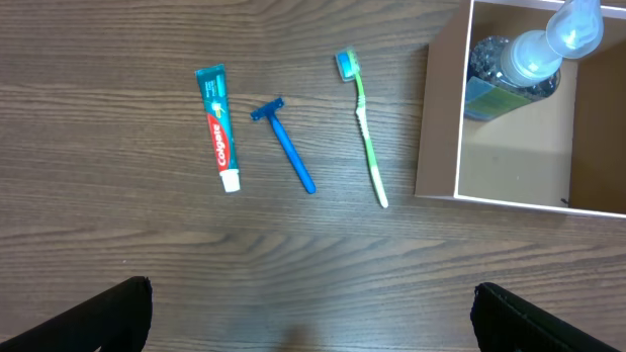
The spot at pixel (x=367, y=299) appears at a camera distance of 37.1 centimeters.
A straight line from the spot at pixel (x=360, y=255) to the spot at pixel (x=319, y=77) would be 21.2 centimeters long.
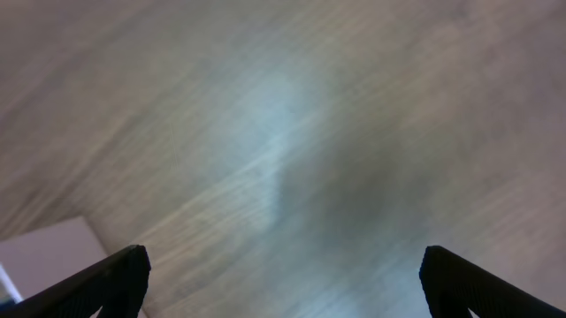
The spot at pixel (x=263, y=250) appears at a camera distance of 32.3 centimeters.
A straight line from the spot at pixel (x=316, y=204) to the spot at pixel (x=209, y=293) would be 16.3 centimeters long.
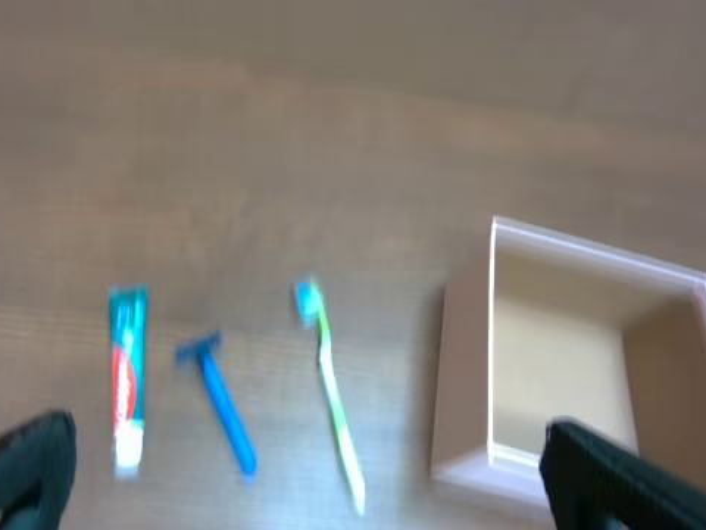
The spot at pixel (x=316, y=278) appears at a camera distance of 45.8 centimeters.
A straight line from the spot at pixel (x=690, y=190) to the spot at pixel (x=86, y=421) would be 73.9 centimeters long.
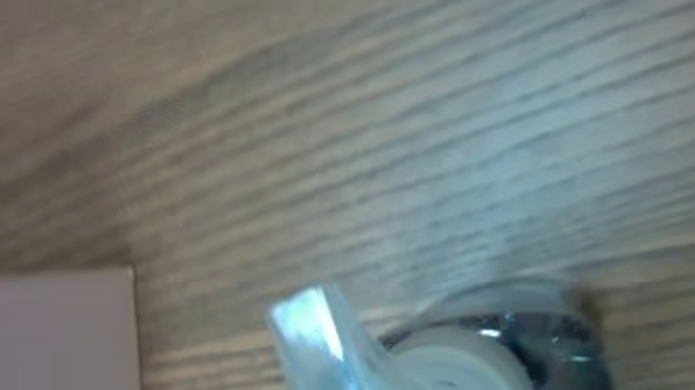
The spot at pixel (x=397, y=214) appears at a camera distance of 28.4 centimeters.
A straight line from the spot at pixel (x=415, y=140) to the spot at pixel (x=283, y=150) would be 5.9 centimeters long.
